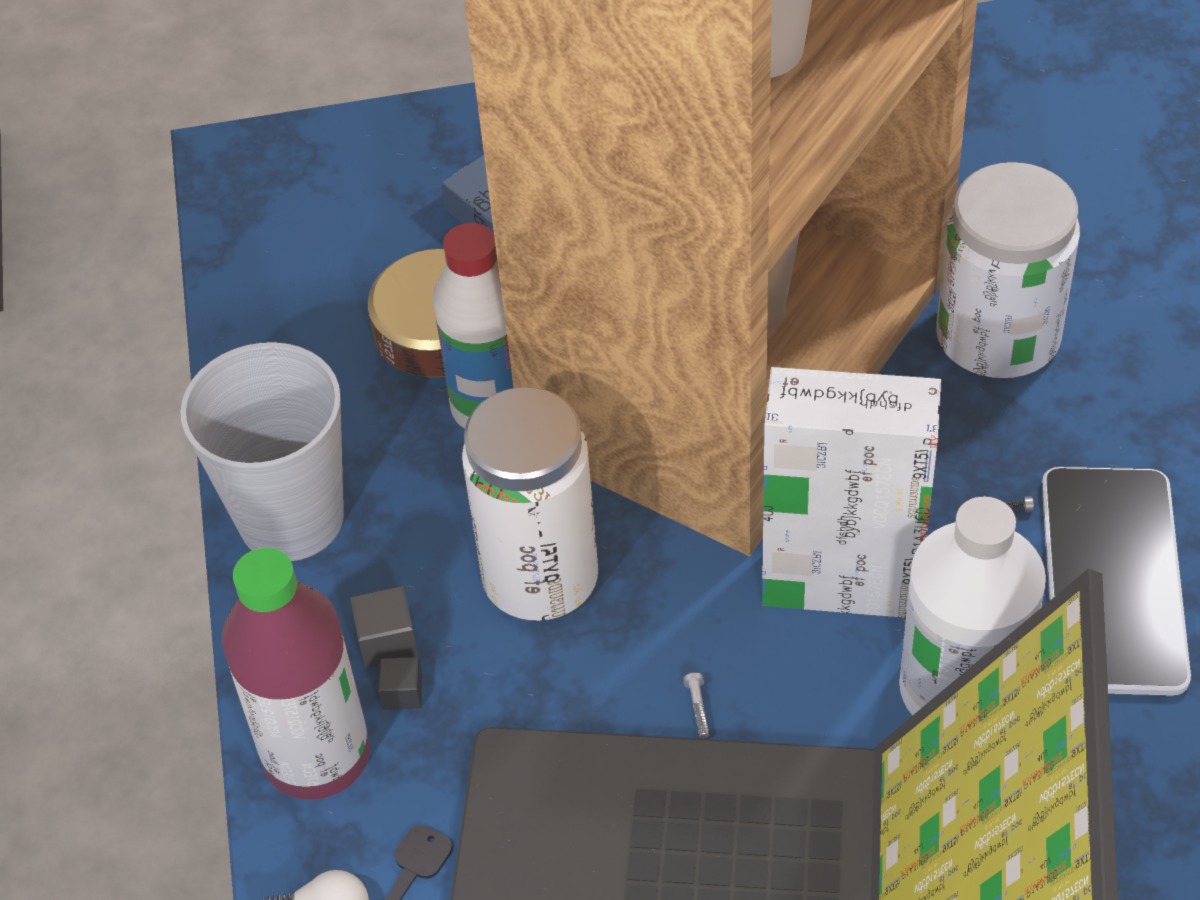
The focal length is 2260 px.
Camera distance of the jar near (531, 503)?
=> It's roughly 4.0 ft from the lens.
Camera distance of the bottle near (471, 320)?
=> It's roughly 4.3 ft from the lens.
Camera distance of the phone near (1133, 566)?
=> It's roughly 4.3 ft from the lens.
Camera distance of the spot at pixel (1192, 778)?
=> It's roughly 4.0 ft from the lens.
Camera distance of the spot at pixel (1041, 49)?
=> It's roughly 5.2 ft from the lens.
Camera distance of the spot at pixel (313, 792)?
=> It's roughly 4.1 ft from the lens.
Tell me how far into the scene the spot at pixel (976, 393) sits, measured from the camera.
=> 4.6 ft from the camera.
